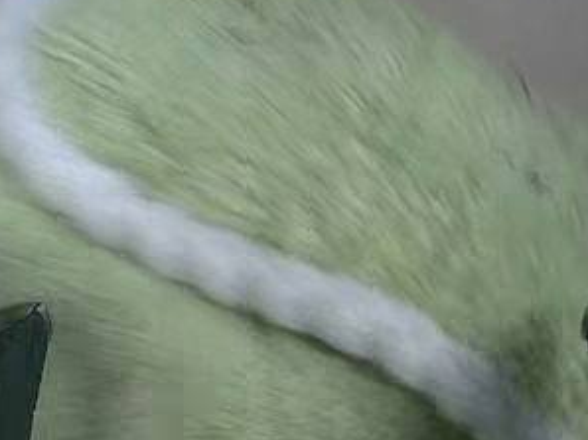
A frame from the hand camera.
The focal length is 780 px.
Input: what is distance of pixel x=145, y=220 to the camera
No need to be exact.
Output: roughly 0.11 metres
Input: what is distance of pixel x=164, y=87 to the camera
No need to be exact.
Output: roughly 0.12 metres
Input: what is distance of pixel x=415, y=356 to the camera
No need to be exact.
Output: roughly 0.11 metres
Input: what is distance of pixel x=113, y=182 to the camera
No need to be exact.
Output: roughly 0.11 metres
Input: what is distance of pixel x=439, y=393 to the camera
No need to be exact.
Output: roughly 0.11 metres
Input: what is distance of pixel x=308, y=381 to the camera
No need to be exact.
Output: roughly 0.11 metres
